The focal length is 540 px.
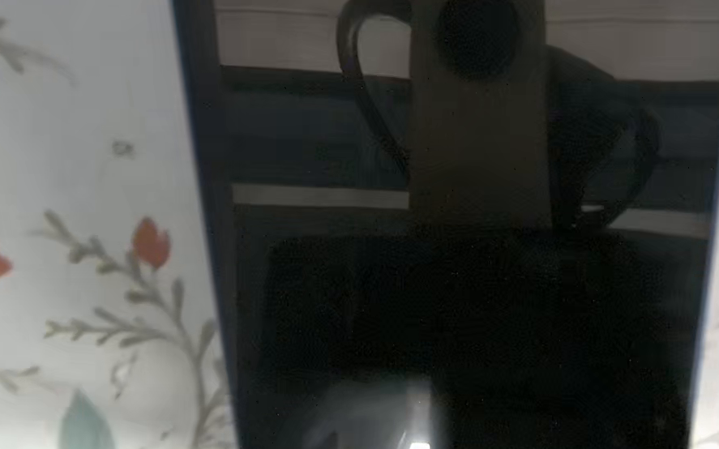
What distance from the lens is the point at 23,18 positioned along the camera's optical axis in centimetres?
8.6

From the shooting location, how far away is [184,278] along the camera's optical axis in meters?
0.097

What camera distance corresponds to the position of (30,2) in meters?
0.086

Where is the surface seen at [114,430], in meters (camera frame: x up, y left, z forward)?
(-0.035, 0.043, 0.110)

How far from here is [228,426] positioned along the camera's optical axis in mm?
107

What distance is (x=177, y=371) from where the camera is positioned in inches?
4.08

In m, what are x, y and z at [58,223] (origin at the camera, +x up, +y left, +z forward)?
(0.000, 0.046, 0.097)

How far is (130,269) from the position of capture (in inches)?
3.86

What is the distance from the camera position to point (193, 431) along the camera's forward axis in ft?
0.354

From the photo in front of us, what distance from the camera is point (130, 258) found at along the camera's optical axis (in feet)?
0.320

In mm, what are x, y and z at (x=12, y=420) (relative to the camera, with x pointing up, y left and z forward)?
(-32, 60, 111)

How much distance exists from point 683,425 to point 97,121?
9.7cm

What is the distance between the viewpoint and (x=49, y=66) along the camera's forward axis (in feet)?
0.290
